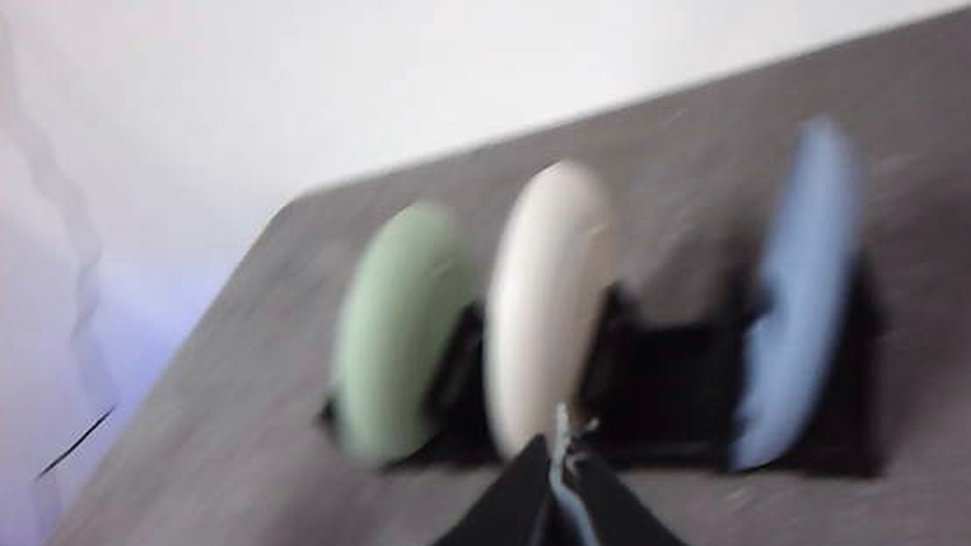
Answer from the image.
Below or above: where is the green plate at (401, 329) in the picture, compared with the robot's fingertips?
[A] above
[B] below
[A] above

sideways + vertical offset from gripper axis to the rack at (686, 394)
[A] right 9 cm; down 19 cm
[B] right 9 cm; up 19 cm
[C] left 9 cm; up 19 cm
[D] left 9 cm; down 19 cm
[A] right 9 cm; down 19 cm

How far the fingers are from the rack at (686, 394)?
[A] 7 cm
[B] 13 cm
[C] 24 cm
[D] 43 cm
[D] 43 cm

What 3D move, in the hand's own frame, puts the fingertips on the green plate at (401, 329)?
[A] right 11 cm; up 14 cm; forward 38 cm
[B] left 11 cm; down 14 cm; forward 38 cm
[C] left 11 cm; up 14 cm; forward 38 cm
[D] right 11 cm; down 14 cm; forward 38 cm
[B] left 11 cm; down 14 cm; forward 38 cm

